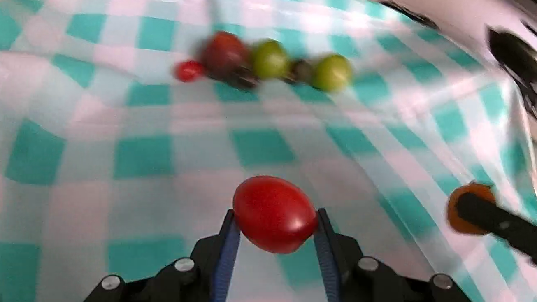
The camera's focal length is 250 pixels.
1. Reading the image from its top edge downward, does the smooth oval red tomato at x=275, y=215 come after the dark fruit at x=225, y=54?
yes
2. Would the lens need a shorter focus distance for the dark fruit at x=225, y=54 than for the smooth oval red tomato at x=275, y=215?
no
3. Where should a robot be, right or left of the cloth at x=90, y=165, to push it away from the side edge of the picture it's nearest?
left
